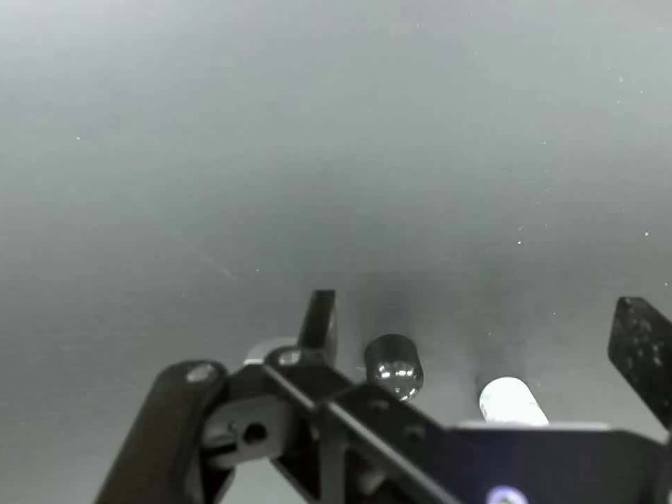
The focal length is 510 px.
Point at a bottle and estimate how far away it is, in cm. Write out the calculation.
Position in the image: (510, 400)
Endpoints: (479, 397), (537, 403)
Size in the image = √((537 − 479)² + (403 − 397)²) = 58 px
True size ≈ 5.7 cm
Depth = focal length × true size / size in the image = 510 × 5.7 / 58 = 50.1 cm
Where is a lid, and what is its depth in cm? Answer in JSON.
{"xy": [393, 367], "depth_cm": 45.8}
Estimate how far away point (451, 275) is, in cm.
47.7
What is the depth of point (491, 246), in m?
0.471
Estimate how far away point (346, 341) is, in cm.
49.1
